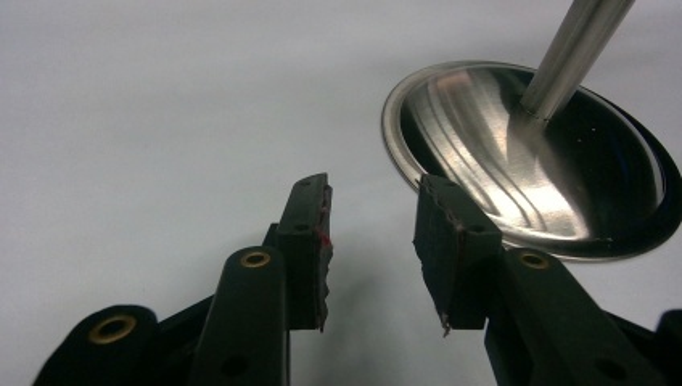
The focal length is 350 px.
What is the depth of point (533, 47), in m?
0.253
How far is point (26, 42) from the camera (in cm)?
21.4
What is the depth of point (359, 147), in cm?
17.2
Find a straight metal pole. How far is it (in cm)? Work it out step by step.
Pixel: (570, 55)
Edge pixels: (552, 41), (591, 67)
Size in pixels = sqrt((591 - 552)^2 + (67 - 41)^2) = 47 px
True size ≈ 1.9 cm
Depth = focal length * true size / size in pixels = 350 * 1.9 / 47 = 14.1 cm
